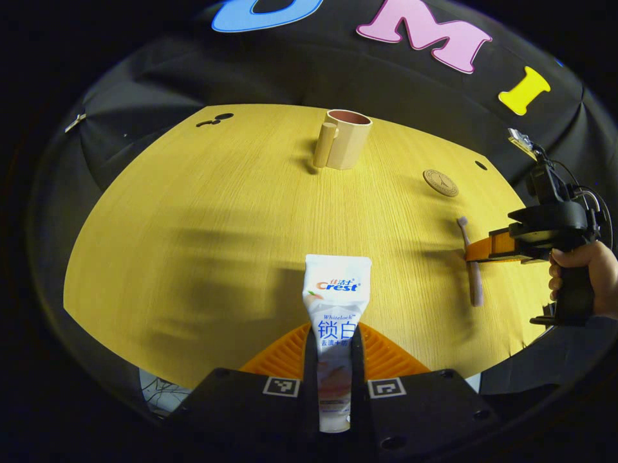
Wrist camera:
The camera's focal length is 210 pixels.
Operator: I'd like to know the distance between the spot at pixel (295, 199) and the beige cup seen at (341, 139). Use centimeters.
Robot: ~12.5 cm
Operator: Not the pixel distance, the real one: how far is the wooden desktop seen at (215, 212) from the white toothpaste tube seen at (336, 289), in centimeters?
Robot: I get 20.1 cm.
Operator: Need depth of the white toothpaste tube seen at (336, 289) from the camera. Use centimeters.
Robot: Close to 12.2 cm.
